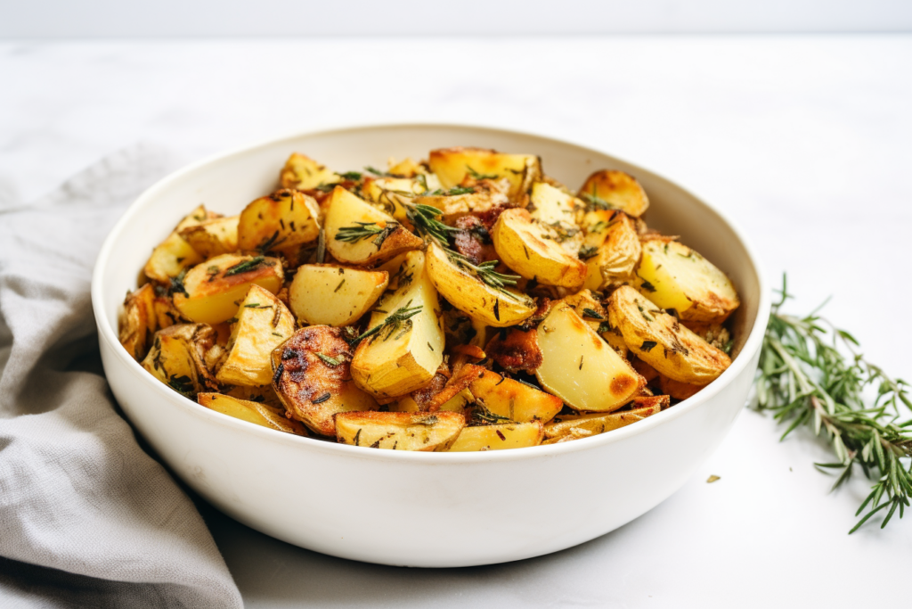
Could you figure out which of point <648, 184> and the white ceramic bowl is farther away? Reply in plain English. Answer: Between point <648, 184> and the white ceramic bowl, the object deeper in the scene is point <648, 184>.
distance camera the pile of potatoes
Reply in plain English. Answer: The depth of the pile of potatoes is 455 mm.
The potato wedge @ <403, 337> is how far from the camera? Reply in plain English. Answer: The distance between the lens and the potato wedge @ <403, 337> is 437 mm.
Range to point <334, 237>? Reply in plain English. Answer: Point <334, 237> appears at a camera distance of 484 mm.
Need depth of point <106, 432> from the camera. Reply in plain English. Answer: The distance between the lens and point <106, 432> is 466 mm.
Point <6, 471> — depth? Reply in plain English. Answer: In camera coordinates, point <6, 471> has a depth of 437 mm.
